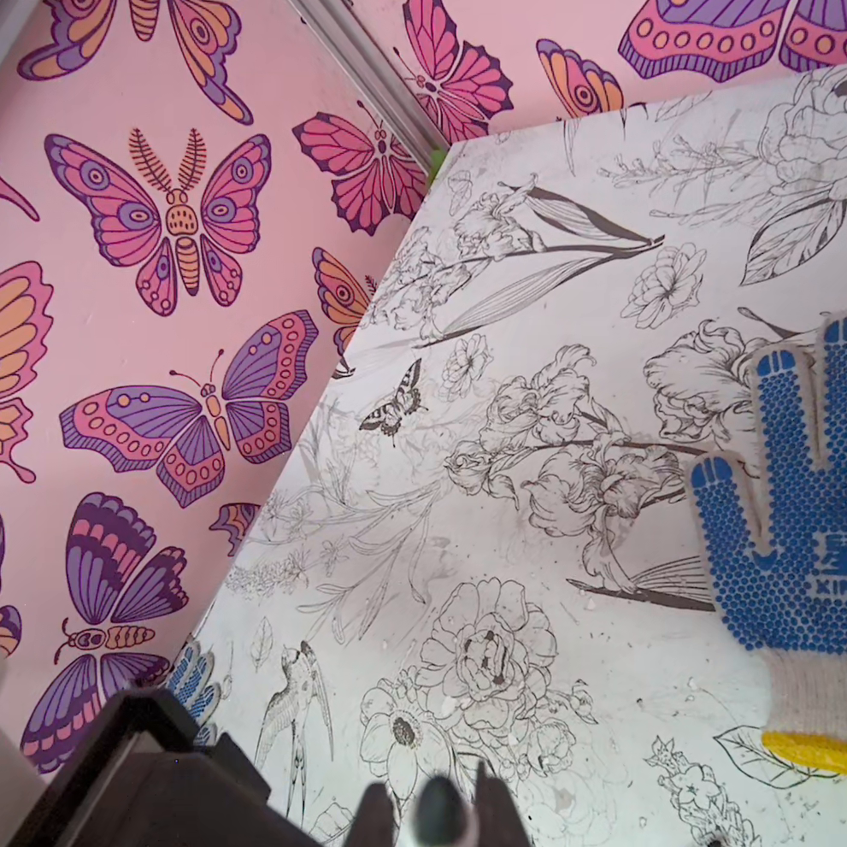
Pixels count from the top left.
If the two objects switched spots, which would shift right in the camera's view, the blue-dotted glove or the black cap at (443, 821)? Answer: The black cap.
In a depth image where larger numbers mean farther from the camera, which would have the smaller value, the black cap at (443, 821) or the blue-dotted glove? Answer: The black cap.
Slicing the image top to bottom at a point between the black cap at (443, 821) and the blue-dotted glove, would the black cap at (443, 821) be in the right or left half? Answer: Left.
